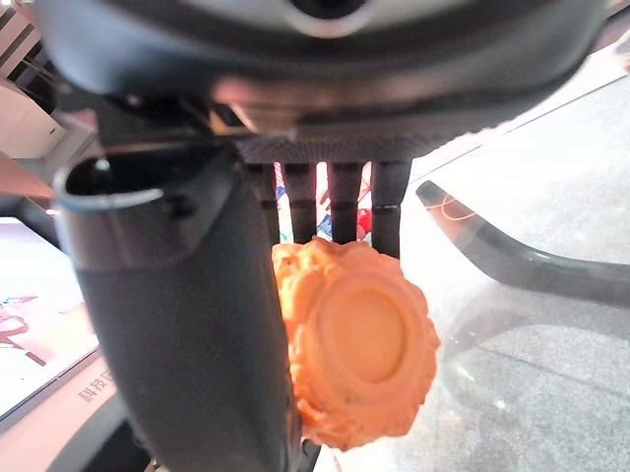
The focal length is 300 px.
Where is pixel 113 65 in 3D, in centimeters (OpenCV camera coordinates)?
(-4.7, -4.2, 6.9)

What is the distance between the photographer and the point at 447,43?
109 mm

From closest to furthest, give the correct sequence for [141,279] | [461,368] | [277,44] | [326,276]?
[141,279] < [277,44] < [326,276] < [461,368]

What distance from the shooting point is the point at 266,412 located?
72mm

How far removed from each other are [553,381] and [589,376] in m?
0.050

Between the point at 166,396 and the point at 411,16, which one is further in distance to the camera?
the point at 411,16

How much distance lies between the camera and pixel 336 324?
0.125 meters

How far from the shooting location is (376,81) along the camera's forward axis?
0.371 feet

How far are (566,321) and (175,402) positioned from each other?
2.124ft

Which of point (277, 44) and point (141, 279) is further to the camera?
point (277, 44)

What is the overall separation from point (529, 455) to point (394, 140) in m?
0.551

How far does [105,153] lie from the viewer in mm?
101

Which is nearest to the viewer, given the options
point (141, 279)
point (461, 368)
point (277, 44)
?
point (141, 279)

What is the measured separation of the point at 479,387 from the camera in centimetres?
56.7

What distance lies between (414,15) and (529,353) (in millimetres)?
610

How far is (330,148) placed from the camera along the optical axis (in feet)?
0.347

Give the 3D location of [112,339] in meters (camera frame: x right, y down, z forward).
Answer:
(-0.043, 0.020, 0.064)

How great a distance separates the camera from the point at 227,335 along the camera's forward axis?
0.068 meters

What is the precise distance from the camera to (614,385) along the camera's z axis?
0.398 m

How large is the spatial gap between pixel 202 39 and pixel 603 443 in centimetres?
58.1

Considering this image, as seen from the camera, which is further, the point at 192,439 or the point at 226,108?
the point at 226,108

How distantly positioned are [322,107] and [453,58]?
0.167 ft

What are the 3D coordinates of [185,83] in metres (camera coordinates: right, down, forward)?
(-0.050, -0.063, 0.115)
